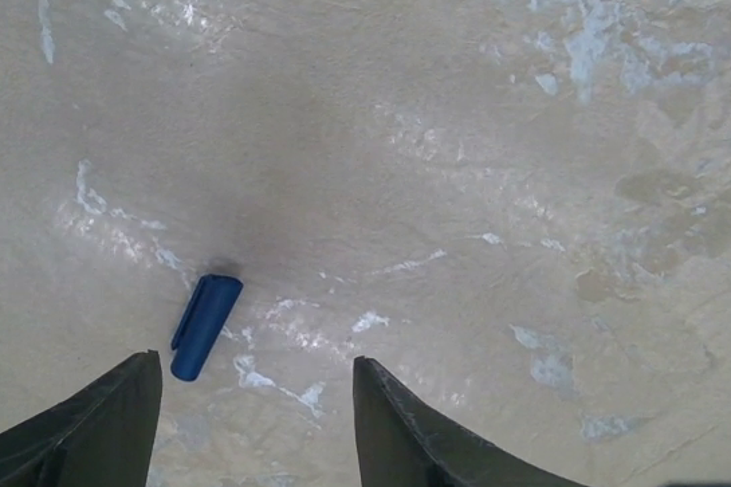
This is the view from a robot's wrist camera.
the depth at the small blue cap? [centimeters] around 20.0 cm
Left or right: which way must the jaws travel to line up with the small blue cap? left
